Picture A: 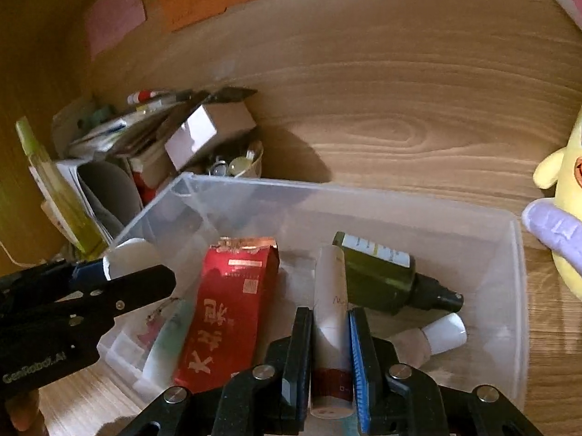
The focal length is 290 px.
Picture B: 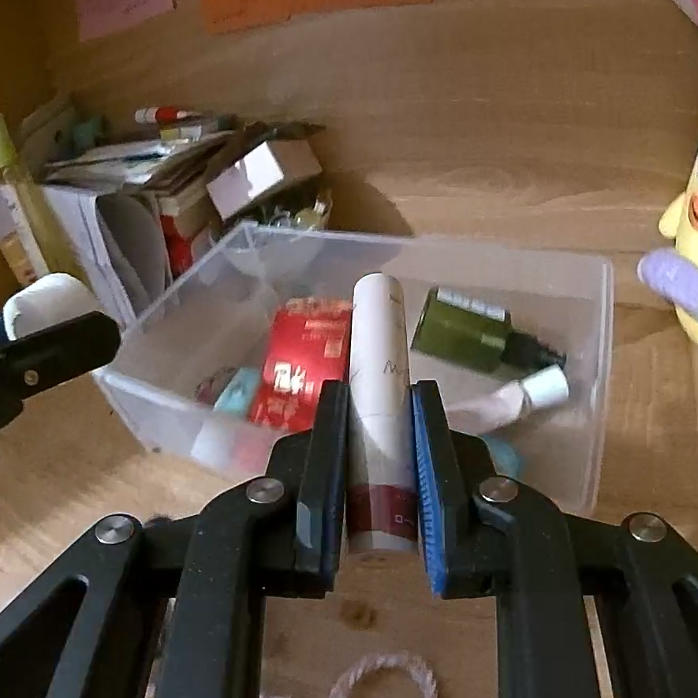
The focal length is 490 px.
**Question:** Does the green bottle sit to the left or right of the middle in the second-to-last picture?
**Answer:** Right.

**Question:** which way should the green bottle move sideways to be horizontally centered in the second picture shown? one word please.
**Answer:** Left.

